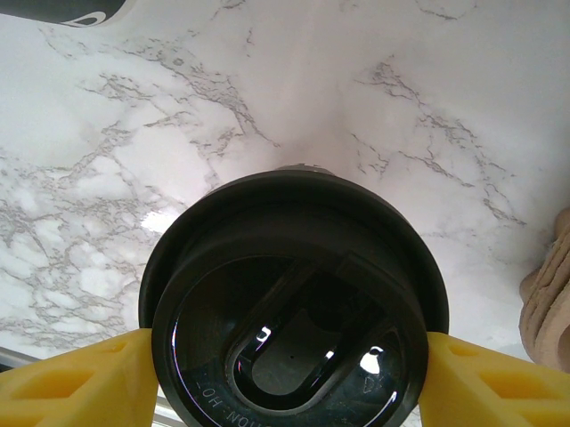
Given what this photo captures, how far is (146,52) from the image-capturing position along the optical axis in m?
0.193

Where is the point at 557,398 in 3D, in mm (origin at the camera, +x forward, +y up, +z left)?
(62, -32, -49)

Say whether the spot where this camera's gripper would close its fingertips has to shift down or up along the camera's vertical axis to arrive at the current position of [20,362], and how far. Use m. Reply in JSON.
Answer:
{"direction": "down", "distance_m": 0.077}

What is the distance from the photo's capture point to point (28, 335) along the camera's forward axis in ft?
0.853

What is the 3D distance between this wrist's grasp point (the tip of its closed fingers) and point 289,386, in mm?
9

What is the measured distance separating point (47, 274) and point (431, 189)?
0.259 metres

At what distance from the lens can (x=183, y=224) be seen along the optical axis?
0.094 m

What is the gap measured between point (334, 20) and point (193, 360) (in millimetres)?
173

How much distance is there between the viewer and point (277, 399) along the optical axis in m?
0.092

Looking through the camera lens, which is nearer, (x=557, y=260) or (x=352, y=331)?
(x=352, y=331)

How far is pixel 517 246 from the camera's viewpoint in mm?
206

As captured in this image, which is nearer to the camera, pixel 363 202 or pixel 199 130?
pixel 363 202

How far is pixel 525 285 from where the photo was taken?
0.206 m

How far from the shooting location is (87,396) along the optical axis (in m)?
0.061

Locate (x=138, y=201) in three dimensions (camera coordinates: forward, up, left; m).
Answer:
(0.220, 0.009, 0.092)

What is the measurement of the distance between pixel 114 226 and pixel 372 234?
19.1 cm

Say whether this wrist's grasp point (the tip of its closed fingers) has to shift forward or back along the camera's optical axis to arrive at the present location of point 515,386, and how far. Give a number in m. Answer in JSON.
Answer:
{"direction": "back", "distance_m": 0.023}

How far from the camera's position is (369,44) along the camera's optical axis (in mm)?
182

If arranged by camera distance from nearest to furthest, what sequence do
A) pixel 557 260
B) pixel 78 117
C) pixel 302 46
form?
pixel 557 260, pixel 302 46, pixel 78 117

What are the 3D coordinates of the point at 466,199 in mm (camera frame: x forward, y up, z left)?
(201, 10, -104)

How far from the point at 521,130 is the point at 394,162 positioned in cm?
6.8

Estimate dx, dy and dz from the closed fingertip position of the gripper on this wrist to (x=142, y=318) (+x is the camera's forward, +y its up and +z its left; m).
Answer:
(0.007, 0.007, 0.041)

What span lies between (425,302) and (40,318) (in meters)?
0.274

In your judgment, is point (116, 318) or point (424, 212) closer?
point (424, 212)

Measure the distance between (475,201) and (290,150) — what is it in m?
0.110

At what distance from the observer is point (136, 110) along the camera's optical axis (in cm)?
20.3

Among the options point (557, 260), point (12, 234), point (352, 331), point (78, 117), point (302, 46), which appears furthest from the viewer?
point (12, 234)
